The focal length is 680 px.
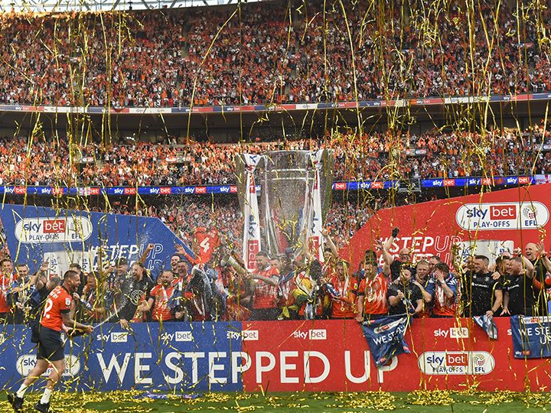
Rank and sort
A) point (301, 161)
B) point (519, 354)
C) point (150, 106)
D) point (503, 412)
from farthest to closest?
point (150, 106), point (301, 161), point (519, 354), point (503, 412)

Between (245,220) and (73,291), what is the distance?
3.20 metres

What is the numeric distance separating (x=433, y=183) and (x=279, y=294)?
63.7 feet

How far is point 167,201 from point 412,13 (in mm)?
25127

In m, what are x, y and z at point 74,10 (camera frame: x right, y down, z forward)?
(-1.55, -1.51, 5.23)

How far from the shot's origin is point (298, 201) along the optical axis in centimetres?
987

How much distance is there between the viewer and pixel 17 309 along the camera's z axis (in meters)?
8.96

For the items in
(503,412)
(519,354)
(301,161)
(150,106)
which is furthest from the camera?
(150,106)

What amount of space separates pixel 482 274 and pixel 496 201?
7.59 ft

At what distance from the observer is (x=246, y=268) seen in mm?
9745

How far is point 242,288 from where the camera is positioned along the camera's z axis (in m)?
8.74

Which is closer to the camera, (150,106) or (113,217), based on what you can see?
(113,217)

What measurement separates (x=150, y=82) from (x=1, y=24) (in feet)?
83.7

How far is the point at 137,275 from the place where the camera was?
844 centimetres

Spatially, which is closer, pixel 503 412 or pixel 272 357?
pixel 503 412

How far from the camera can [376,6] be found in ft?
16.1

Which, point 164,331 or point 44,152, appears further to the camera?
point 44,152

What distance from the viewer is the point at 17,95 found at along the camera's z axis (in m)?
29.5

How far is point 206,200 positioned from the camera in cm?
2885

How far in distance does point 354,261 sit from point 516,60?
67.5ft

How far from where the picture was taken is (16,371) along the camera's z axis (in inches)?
330

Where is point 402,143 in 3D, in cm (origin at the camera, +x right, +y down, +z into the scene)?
(501, -248, 2691)

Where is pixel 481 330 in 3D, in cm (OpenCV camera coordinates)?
(236, 141, 784)
